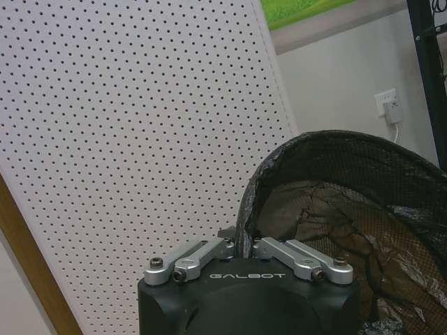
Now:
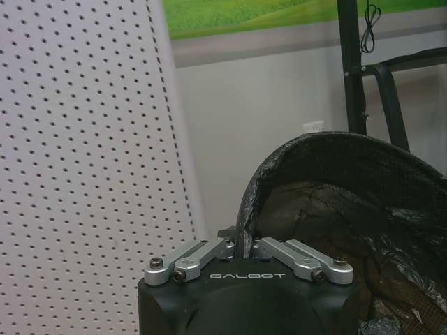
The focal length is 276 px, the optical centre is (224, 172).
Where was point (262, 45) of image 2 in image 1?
[326, 27]
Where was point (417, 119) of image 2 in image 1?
out of view
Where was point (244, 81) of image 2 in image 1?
[313, 64]
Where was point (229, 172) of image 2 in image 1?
hidden
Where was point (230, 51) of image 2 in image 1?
[297, 40]
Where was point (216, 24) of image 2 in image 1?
[281, 17]
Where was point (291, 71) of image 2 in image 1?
[357, 46]
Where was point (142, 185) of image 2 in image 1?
hidden
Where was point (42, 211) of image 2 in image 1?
[202, 192]
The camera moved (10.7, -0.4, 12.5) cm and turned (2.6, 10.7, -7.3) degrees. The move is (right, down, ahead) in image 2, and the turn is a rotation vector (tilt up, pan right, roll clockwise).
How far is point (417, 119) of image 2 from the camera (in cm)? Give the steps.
Match in image 1: out of view, so can't triangulate
Estimated depth: about 109.9 cm
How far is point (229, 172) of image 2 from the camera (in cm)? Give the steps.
Match in image 1: hidden, so can't triangulate
Estimated depth: about 96.8 cm
